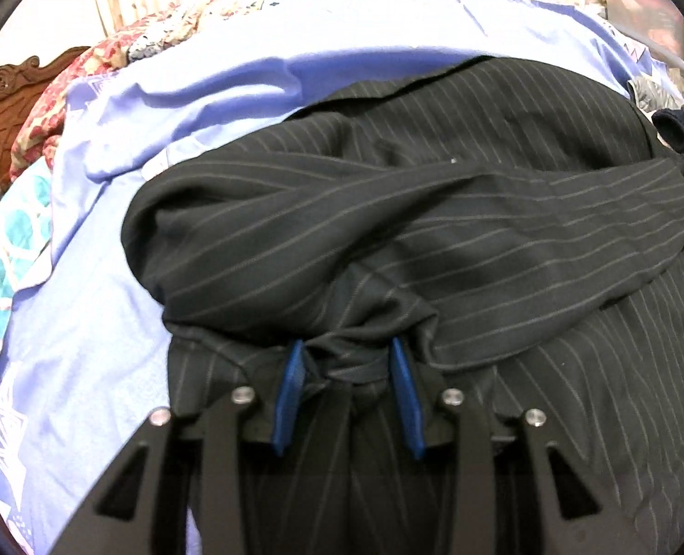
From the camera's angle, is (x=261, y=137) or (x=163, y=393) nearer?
(x=163, y=393)

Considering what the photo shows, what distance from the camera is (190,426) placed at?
66 mm

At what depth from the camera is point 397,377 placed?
0.318 ft

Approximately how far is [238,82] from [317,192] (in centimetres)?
29.7

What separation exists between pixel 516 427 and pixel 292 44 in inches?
15.81

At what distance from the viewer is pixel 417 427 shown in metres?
0.07

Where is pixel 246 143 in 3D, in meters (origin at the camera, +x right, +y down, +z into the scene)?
(-0.058, -0.081, 0.151)

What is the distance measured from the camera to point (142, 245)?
0.12m

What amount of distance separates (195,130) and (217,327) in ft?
1.01

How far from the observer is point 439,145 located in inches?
7.44

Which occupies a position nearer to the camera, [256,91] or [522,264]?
[522,264]

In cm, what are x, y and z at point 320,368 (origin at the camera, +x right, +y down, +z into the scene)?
(-0.9, 3.7, 11.2)

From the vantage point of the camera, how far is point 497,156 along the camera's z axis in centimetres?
17.5

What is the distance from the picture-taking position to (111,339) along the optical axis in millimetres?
148

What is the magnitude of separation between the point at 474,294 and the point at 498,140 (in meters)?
0.14

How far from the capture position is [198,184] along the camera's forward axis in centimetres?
11.5

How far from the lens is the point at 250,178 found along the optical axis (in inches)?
4.69

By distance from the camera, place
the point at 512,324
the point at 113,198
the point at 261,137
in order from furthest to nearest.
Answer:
the point at 113,198, the point at 261,137, the point at 512,324

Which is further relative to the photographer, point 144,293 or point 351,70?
point 351,70

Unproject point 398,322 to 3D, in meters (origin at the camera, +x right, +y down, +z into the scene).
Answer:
(0.022, 0.017, 0.106)

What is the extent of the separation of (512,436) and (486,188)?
0.341 feet

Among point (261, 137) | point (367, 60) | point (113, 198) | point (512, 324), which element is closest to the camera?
point (512, 324)

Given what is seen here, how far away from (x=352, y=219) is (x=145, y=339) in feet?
0.48
